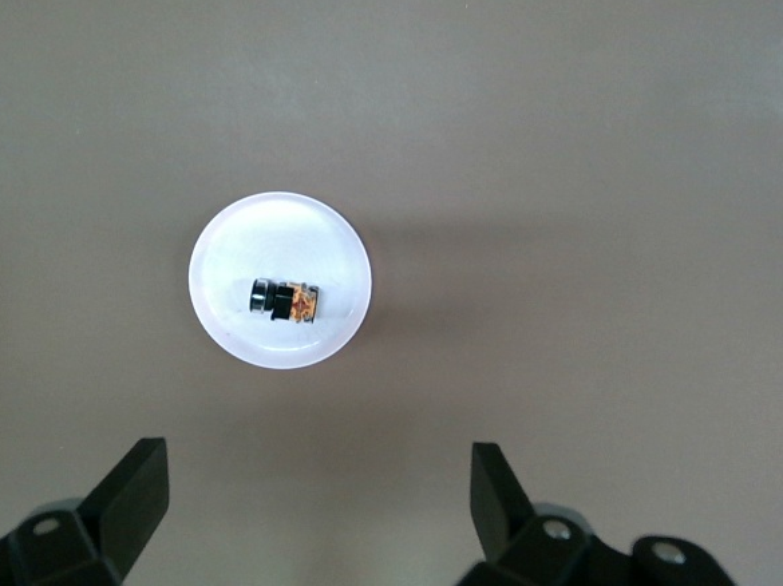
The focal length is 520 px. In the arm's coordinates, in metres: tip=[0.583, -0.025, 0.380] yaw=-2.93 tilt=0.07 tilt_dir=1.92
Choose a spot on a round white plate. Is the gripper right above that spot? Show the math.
Round white plate: pixel (281, 237)
Where the gripper would land: (340, 258)
Offset right in the image ≈ -0.059 m
Offset up in the image ≈ 0.023 m
Image right, in the arm's axes = (cos(yaw), sin(yaw)) = (cos(-2.93), sin(-2.93)) = (-0.978, -0.210)
Image up, in the arm's axes = (-sin(yaw), cos(yaw)) = (0.210, -0.978)
Move = offset right × image right + offset up × image up = -0.059 × (-0.978, -0.210) + 0.023 × (0.210, -0.978) = (0.063, -0.010) m
New position = tip + move = (0.583, -0.025) + (0.063, -0.010) = (0.646, -0.035) m
Distance to move = √(0.063² + (-0.010)²) = 0.064 m
Lined up (within 0.02 m)? 0.064 ≥ 0.02, so no
